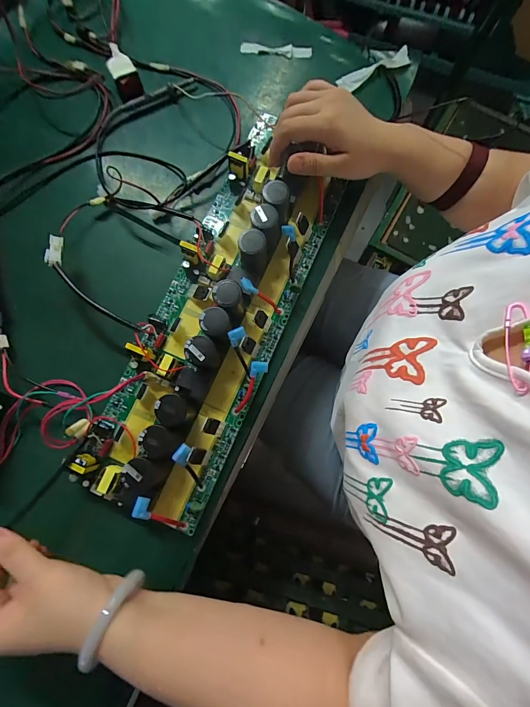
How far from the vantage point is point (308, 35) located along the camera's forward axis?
0.40 metres

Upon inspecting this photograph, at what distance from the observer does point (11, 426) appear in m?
0.33

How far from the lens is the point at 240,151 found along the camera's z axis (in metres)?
0.38

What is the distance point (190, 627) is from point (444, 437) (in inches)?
9.38

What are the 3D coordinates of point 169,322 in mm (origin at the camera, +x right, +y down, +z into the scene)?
(-107, -35, 352)

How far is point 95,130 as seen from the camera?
1.274ft

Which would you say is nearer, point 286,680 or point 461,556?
point 461,556

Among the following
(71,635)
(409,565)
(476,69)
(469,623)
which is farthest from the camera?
(476,69)

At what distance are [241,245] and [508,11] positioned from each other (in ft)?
3.42

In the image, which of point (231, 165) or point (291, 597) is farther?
point (291, 597)

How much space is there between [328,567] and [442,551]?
0.73 m

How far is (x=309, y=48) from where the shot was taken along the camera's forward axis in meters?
0.41

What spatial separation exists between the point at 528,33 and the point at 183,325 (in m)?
0.94

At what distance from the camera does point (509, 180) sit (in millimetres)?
342

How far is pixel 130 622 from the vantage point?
0.23 m

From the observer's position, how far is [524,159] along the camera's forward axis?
0.34 metres

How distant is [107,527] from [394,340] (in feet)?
1.08

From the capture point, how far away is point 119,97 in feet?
1.30

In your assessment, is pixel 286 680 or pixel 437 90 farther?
pixel 437 90

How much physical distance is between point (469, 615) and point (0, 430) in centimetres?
40.9

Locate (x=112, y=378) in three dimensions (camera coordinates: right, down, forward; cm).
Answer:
(-18.0, 3.0, 37.2)

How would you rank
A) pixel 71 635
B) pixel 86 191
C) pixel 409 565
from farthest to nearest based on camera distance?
pixel 86 191 → pixel 71 635 → pixel 409 565

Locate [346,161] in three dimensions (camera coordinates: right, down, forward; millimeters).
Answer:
(83, -197, 324)
